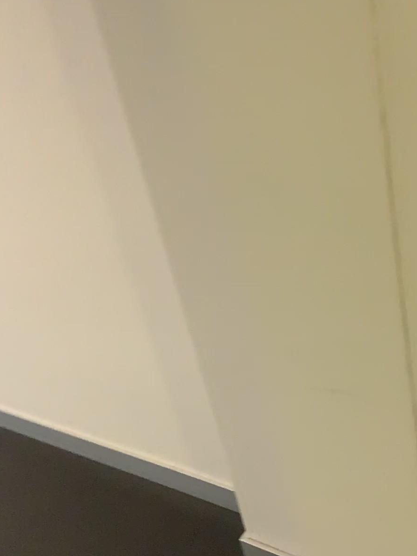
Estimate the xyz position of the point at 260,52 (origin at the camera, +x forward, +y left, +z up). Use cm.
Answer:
(92, -6, 27)

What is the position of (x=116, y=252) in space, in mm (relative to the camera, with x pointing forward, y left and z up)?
(1706, 205, 54)

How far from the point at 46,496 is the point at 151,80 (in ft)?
4.54

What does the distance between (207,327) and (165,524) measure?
77cm

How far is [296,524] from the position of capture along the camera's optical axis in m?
1.37

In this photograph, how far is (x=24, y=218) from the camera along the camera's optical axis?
6.13ft

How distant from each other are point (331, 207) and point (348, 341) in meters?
0.21

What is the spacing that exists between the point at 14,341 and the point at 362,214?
150 centimetres

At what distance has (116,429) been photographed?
210 centimetres

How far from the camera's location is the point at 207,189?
114cm

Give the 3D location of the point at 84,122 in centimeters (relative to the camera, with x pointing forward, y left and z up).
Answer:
(156, 25, 31)

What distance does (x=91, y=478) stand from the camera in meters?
2.18

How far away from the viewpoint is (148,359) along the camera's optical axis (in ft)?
6.02

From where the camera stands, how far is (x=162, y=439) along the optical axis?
198 centimetres

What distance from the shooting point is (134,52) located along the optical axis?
4.02 feet

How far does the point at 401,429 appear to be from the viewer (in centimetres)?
108

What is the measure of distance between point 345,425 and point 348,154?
45cm
